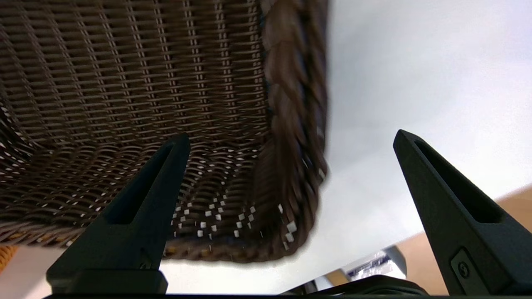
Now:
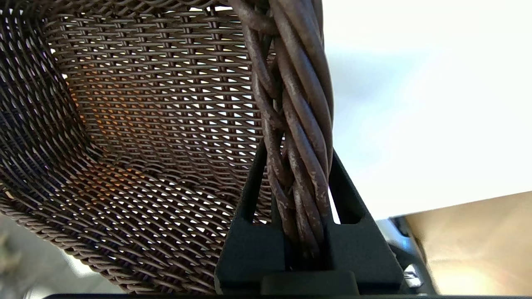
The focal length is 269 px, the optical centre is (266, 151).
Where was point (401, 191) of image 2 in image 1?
[378, 208]
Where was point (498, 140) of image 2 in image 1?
[488, 112]
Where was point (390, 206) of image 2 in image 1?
[368, 229]
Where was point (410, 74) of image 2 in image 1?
[357, 45]
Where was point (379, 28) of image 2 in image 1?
out of view
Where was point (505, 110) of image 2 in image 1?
[490, 70]
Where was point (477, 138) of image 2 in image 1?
[461, 115]
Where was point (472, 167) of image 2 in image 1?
[461, 155]
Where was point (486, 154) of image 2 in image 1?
[475, 134]
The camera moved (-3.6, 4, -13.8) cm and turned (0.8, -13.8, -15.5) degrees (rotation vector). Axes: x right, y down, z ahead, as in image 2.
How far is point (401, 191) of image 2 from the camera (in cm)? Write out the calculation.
In image 1: (378, 208)
Lens distortion: small
Corrected for the turn = (378, 208) rotated by (-0.8, 13.8, 15.5) degrees = (440, 261)
Shift in y = 261 - 191 = 70 px
Pixels from centre = 261 - 151 = 110 px
Depth = (focal length * move down - pixels from centre * move ahead) / shift = (269 * 4 - 110 * (-13.8)) / 70 = (1076 - (-1518)) / 70 = 2594 / 70 = 37.1 cm
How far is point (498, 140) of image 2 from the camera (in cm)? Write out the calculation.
In image 1: (488, 112)
Lens distortion: small
Corrected for the turn = (488, 112) rotated by (-0.8, 13.8, 15.5) degrees = (630, 194)
Shift in x = 630 - 498 = 132 px
Pixels from centre = 630 - 266 = 364 px
Depth = (focal length * move right - pixels from centre * move ahead) / shift = (269 * (-3.6) - 364 * (-13.8)) / 132 = (-968.4 - (-5023.2)) / 132 = 4054.8 / 132 = 30.7 cm
